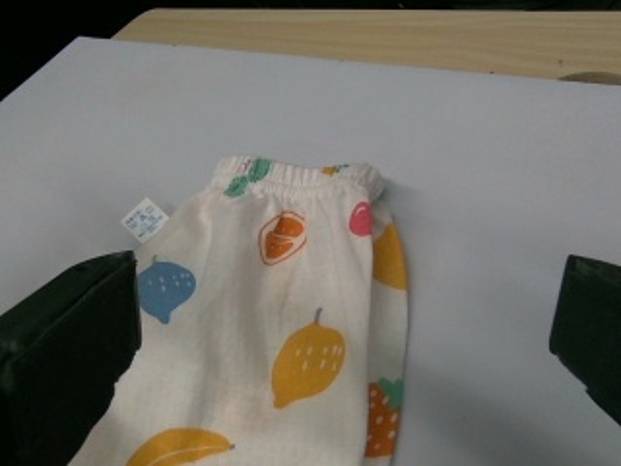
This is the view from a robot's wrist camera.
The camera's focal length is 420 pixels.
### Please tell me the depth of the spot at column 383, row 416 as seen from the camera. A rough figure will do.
The camera is 15 centimeters from the spot at column 383, row 416.

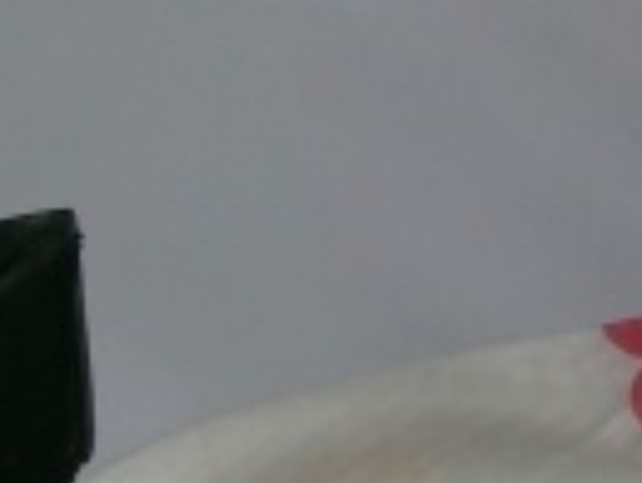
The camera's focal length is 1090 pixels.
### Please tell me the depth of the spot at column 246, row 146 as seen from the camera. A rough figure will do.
The camera is 23 centimeters from the spot at column 246, row 146.

